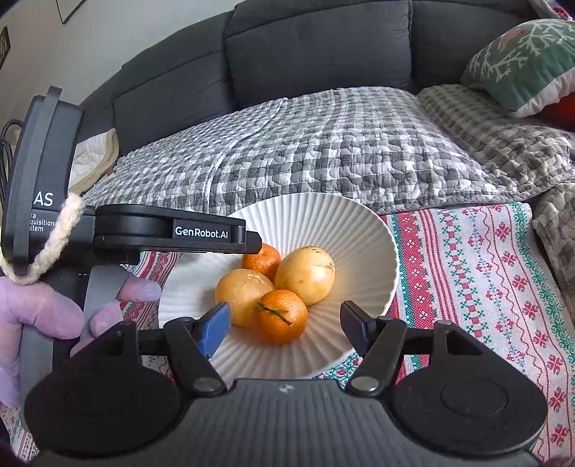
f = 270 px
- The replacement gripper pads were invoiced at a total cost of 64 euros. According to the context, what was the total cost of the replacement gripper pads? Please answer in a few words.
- 64 euros
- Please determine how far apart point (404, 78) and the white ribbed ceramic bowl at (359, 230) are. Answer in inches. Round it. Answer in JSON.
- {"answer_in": 23}
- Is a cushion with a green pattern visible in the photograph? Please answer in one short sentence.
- Yes, a cushion with a green pattern is visible.
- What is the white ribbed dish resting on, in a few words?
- A patterned woven cloth
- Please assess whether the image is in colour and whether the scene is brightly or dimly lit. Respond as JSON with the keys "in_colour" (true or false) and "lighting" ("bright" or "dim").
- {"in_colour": true, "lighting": "bright"}
